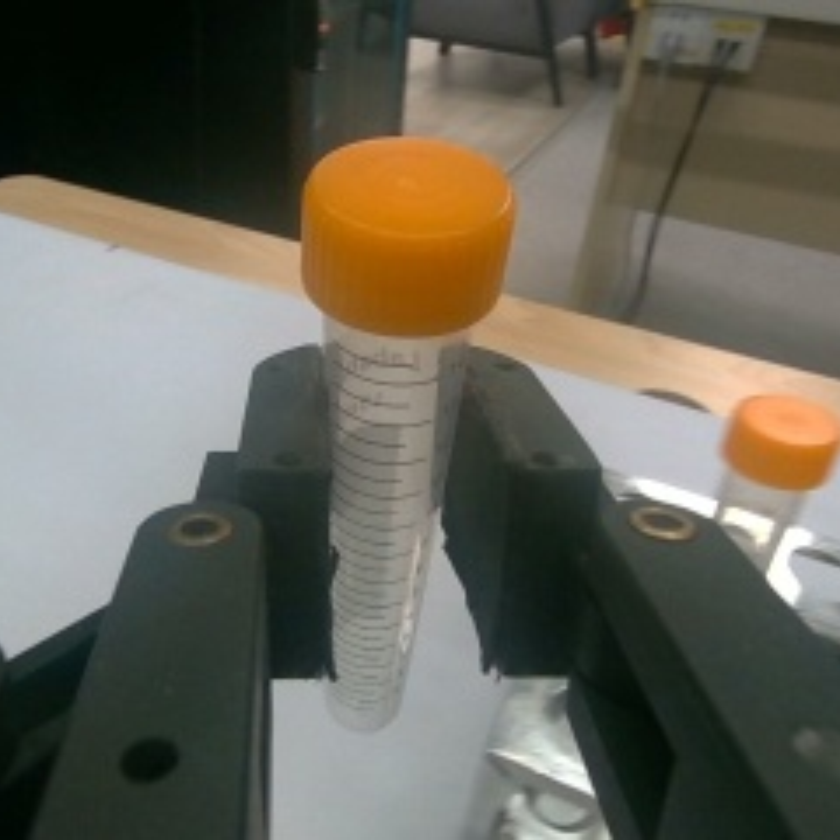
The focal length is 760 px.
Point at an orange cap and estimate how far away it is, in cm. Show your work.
Location: (407, 197)
Edges: (302, 236), (509, 236)
Size in pixels = 509 - 302 = 207 px
Physical size ≈ 1.8 cm
Distance = focal length × physical size / size in pixels = 760 × 1.8 / 207 = 6.6 cm
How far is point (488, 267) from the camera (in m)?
0.069
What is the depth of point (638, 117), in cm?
132.6
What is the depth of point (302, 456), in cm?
7.9
